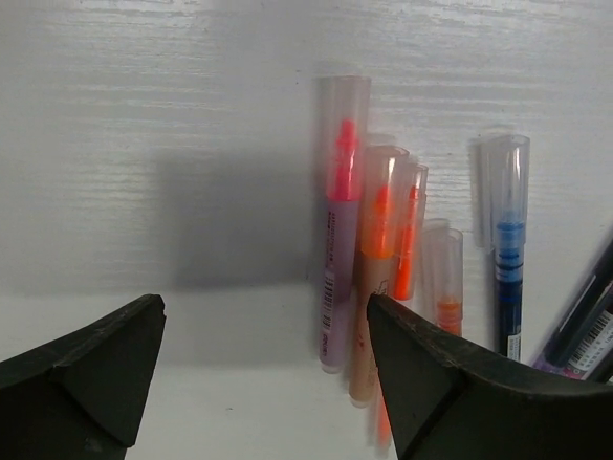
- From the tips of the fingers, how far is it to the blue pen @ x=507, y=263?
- about 0.094 m
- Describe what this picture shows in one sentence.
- Several pens or markers in pink, orange, blue and dark colours lie on a pale surface, with the two black fingers of a gripper at the bottom of the view.
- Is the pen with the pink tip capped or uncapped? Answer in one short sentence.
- It is capped with a clear cap.
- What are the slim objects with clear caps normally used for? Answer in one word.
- Writing
